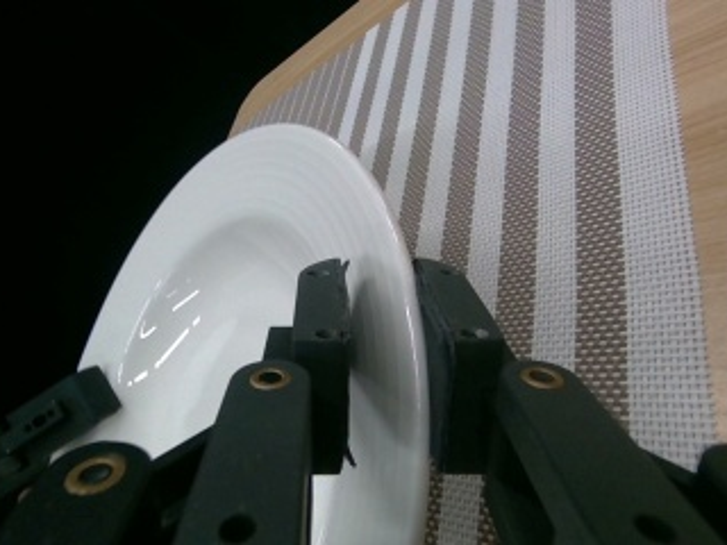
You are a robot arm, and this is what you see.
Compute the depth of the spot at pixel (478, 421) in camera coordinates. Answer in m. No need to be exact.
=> 0.08 m, roughly.
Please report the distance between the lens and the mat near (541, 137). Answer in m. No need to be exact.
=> It's about 0.16 m away.
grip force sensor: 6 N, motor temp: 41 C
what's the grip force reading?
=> 6 N
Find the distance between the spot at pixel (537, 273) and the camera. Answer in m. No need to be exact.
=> About 0.14 m.
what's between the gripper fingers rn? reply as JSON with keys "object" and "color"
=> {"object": "plate", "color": "white"}
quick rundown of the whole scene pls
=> A black two-finger gripper has a glossy white plate pinched by its rim, with the plate tilted up on edge. Behind it is a light wood surface with a grey-brown and white striped woven placemat on it. The area to the left is dark.
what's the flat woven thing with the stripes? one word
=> Placemat
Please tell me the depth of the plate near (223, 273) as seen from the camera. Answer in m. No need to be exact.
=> That's 0.19 m.
